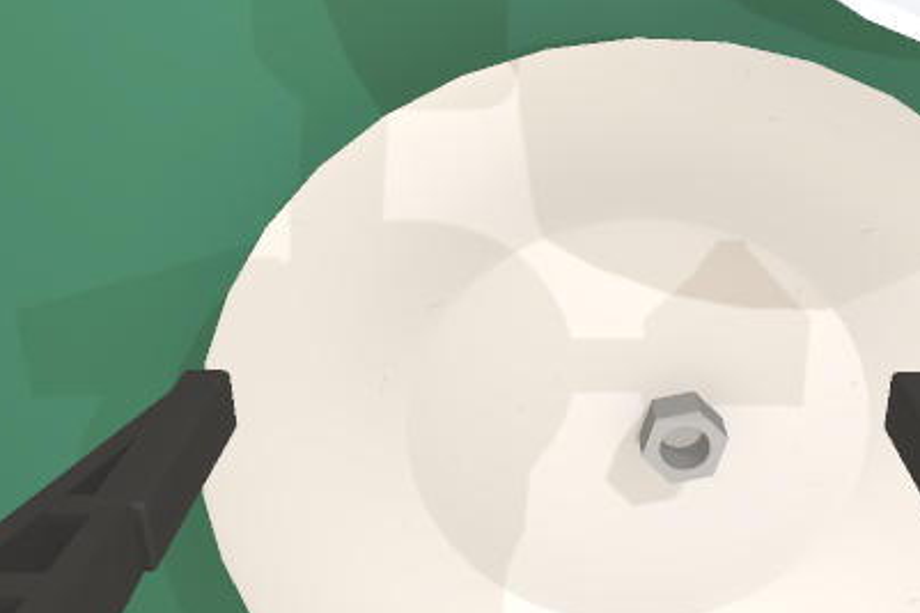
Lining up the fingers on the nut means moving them 1.1 inches right and 2.3 inches down.
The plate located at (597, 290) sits 3.0 inches from the gripper's fingertips.
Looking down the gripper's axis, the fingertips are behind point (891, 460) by 2.7 inches.
